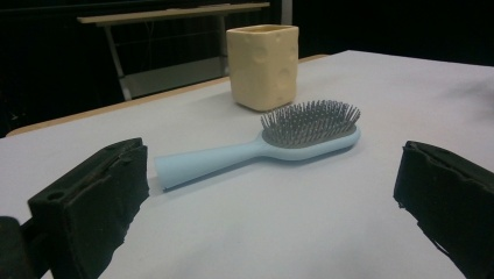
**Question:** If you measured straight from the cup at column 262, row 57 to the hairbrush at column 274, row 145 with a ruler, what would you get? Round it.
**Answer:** 14 centimeters.

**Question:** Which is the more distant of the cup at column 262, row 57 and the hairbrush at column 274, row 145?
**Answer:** The cup.

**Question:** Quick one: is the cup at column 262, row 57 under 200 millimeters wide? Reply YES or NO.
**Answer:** YES.

